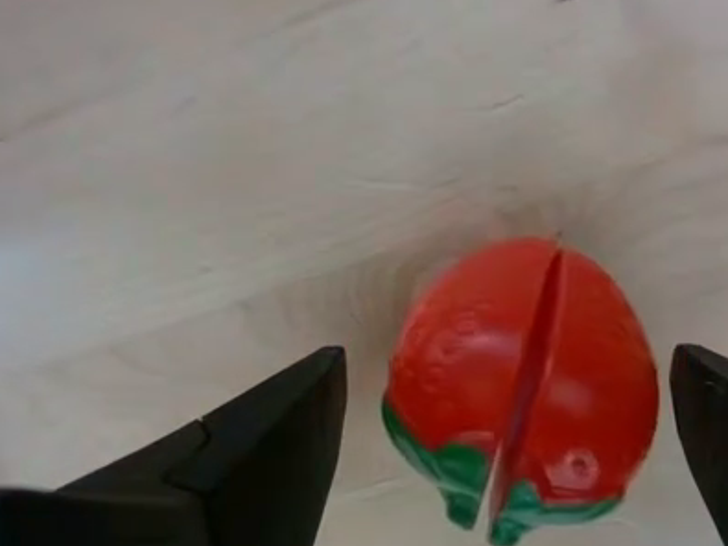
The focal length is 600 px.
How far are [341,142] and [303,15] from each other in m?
0.02

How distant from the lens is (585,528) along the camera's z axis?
11.7 centimetres

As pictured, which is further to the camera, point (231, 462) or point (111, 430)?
point (111, 430)

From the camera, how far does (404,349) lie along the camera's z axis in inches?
3.82

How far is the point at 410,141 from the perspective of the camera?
0.369 ft

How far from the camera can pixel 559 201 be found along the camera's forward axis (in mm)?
109

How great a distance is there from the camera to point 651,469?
0.369ft

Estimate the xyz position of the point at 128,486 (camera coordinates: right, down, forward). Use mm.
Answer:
(-22, 20, 60)

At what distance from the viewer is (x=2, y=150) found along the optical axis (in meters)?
0.13

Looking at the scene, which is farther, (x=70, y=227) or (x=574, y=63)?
(x=70, y=227)

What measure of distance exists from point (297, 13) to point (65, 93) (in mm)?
49

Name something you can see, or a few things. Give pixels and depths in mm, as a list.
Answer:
- red strawberry (524,388): 86 mm

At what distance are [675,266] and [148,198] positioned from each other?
103 mm

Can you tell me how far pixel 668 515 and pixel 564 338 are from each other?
2.27 inches

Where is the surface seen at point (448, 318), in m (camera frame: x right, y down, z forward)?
(0.013, 0.007, 0.092)

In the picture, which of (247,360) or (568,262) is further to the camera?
(247,360)

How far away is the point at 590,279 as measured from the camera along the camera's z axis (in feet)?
0.30

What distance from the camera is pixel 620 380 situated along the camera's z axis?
0.09 meters
